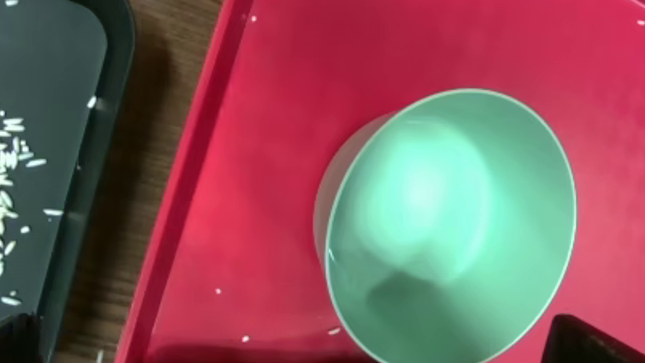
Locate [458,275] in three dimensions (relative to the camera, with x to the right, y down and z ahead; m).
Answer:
(0.068, 0.047, 0.269)

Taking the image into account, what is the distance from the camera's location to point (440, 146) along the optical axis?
0.25m

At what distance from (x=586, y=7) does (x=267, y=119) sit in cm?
18.5

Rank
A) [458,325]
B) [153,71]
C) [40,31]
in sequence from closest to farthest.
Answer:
[40,31] < [153,71] < [458,325]

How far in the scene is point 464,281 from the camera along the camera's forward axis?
0.27m

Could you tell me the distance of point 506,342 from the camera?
0.24 m

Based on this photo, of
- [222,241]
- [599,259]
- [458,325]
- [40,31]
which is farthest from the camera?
[599,259]

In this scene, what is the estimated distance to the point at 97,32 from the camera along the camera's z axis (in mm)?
195

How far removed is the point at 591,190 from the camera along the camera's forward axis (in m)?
0.30

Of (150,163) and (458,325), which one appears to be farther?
(458,325)

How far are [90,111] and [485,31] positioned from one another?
18.9 centimetres

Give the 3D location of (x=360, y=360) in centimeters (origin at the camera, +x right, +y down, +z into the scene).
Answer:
(1.8, 9.0, 26.7)

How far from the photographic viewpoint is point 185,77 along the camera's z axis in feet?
0.70

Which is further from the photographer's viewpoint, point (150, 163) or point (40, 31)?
point (150, 163)

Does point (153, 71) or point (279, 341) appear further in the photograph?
point (279, 341)

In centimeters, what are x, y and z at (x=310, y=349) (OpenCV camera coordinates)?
(-0.6, 8.1, 25.6)

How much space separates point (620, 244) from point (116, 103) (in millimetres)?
292

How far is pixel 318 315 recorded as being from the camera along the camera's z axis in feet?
0.83

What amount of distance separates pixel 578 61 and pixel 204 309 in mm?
232

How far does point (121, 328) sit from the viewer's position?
8.75 inches

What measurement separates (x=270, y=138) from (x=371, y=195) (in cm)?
5.6

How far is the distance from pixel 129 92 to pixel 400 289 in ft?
0.51

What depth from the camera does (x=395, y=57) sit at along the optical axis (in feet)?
0.80
